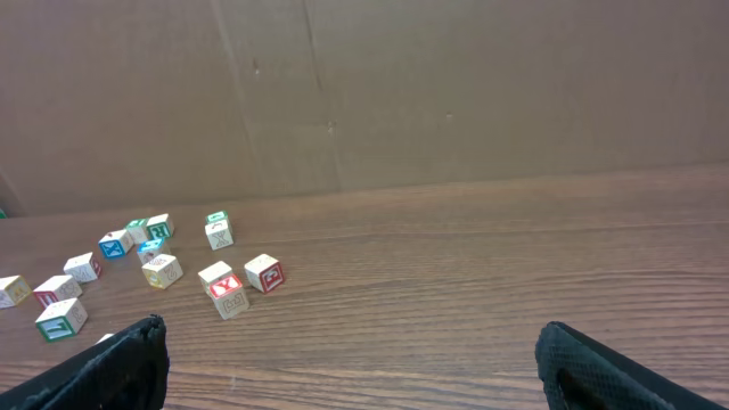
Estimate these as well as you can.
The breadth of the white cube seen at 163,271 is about 0.043 m.
